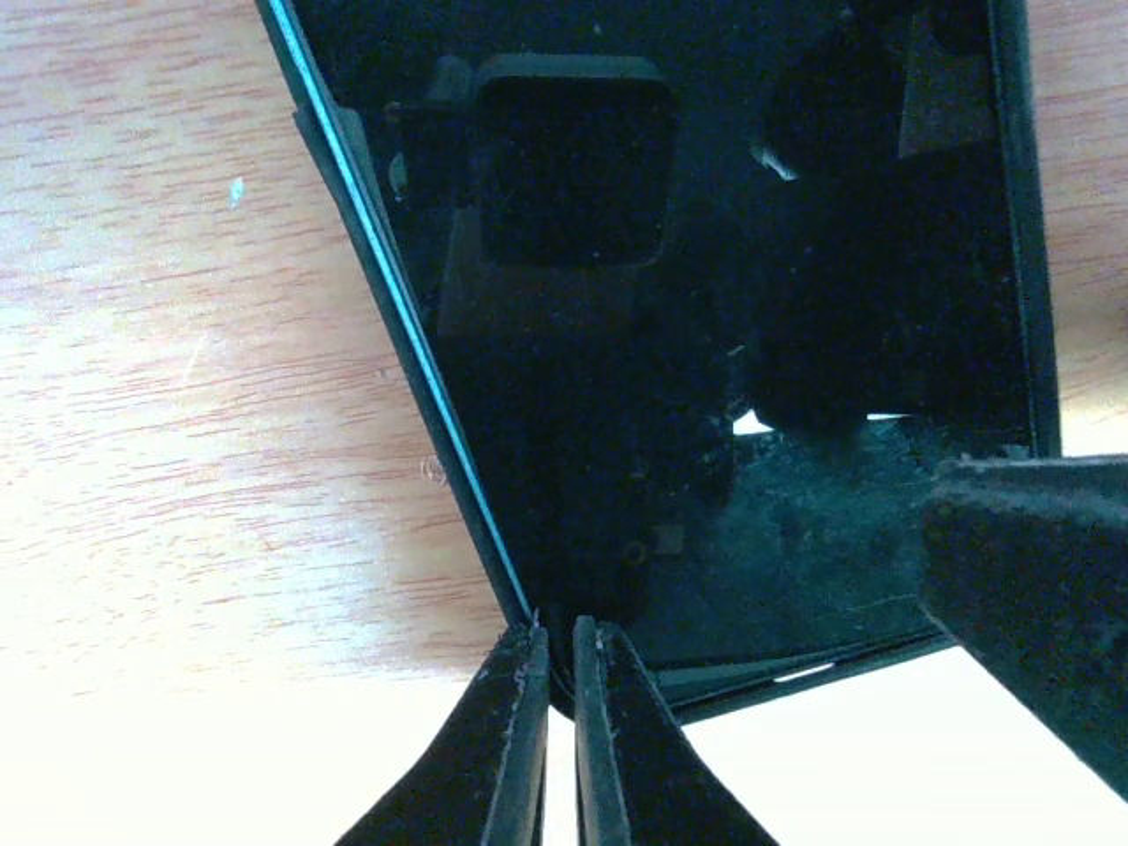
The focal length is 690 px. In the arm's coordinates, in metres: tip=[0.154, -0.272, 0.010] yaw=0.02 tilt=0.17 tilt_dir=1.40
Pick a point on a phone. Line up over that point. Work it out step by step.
Phone: pixel (707, 265)
Going straight down, the gripper lands at: (563, 662)
Error right in the image ≈ 0.016 m
Error up in the image ≈ 0.054 m
Image right, in the arm's axes = (cos(yaw), sin(yaw)) = (cos(0.02), sin(0.02)) = (1.000, 0.020)
Image up, in the arm's axes = (-sin(yaw), cos(yaw)) = (-0.020, 1.000)
Move = error right * image right + error up * image up = 0.016 * (1.000, 0.020) + 0.054 * (-0.020, 1.000) = (0.015, 0.054) m
Target = tip + move = (0.154, -0.272) + (0.015, 0.054) = (0.169, -0.218) m
Length of the move = sqrt(0.015^2 + 0.054^2) = 0.056 m
Lined up before moving (within 0.02 m)? 0.056 >= 0.02, so no
